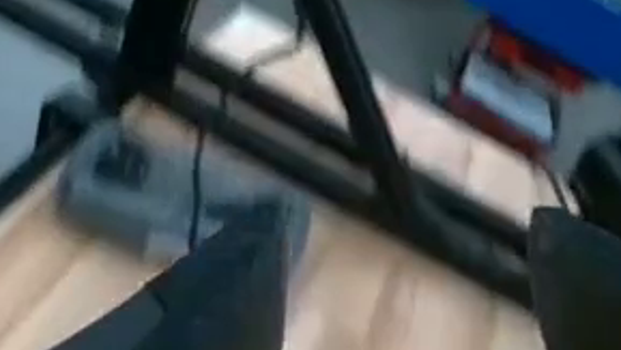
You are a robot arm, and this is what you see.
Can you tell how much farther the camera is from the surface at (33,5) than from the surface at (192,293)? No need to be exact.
About 47cm
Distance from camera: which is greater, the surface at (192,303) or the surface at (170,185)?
The surface at (170,185)
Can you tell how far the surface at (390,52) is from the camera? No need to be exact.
About 218cm
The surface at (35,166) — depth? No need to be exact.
About 45cm
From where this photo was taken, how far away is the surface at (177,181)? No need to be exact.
About 46cm
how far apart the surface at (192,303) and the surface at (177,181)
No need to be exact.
About 39cm
